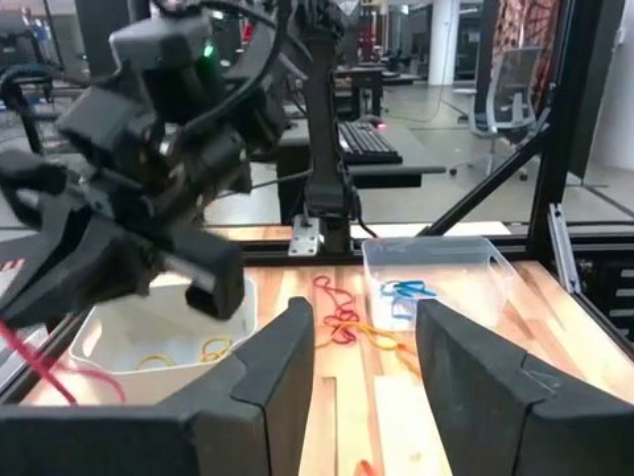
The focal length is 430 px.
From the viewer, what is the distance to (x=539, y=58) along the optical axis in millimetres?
3580

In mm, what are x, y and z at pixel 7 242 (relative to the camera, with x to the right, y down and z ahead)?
(-2152, 33, 2998)

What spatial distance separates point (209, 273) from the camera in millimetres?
243

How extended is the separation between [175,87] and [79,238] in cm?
11.5

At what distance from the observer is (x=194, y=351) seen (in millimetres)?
557

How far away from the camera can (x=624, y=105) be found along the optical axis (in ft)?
12.060

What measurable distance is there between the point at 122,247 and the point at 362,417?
12.29 inches

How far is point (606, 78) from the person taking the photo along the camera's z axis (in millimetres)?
3551

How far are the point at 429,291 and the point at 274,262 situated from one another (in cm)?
27.4

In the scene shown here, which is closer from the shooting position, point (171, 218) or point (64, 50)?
point (171, 218)

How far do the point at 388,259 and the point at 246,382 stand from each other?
0.687 meters

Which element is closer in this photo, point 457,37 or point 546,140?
point 546,140

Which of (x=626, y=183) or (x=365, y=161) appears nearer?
(x=365, y=161)

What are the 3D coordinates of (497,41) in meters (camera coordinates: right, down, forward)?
(1.826, -1.985, 4.279)

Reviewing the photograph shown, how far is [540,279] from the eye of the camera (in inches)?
27.06

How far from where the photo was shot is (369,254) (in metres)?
0.724

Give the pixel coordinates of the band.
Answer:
[33,361]

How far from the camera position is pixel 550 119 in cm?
65.0
